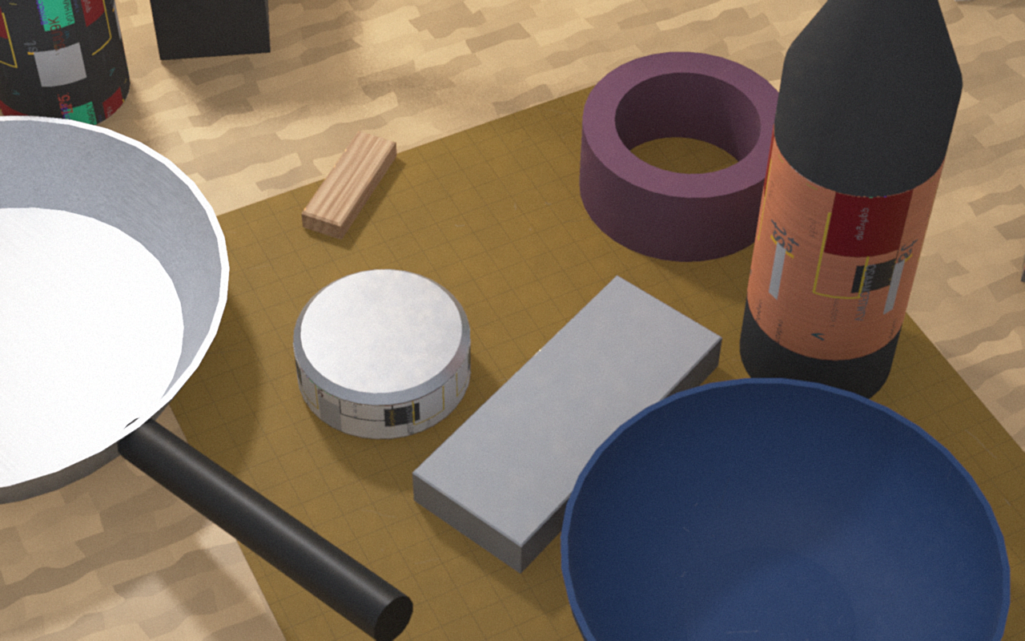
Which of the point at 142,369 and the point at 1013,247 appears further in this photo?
the point at 1013,247

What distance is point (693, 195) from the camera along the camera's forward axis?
0.952m

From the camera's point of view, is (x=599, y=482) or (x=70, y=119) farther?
(x=70, y=119)

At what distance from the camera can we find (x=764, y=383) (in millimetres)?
863

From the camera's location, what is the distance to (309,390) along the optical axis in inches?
35.59

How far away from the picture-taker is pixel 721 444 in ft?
2.874

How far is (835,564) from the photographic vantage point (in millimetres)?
862

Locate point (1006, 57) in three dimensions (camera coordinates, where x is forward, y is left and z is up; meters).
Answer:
(1.094, -0.285, 0.152)

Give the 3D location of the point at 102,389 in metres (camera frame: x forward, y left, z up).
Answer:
(0.924, 0.199, -0.033)

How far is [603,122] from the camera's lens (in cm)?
98.5

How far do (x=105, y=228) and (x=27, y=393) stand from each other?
11.2 cm

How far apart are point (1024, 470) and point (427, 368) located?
288 millimetres

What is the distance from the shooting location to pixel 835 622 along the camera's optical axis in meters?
0.843

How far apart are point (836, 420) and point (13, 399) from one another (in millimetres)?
393

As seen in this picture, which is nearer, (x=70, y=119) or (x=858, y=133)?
(x=858, y=133)

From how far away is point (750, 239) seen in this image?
99.2 cm

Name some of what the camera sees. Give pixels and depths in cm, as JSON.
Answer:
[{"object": "box", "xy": [560, 420], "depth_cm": 89.0}, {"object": "block", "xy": [349, 185], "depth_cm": 100.3}]

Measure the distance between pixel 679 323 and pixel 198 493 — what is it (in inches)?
9.93
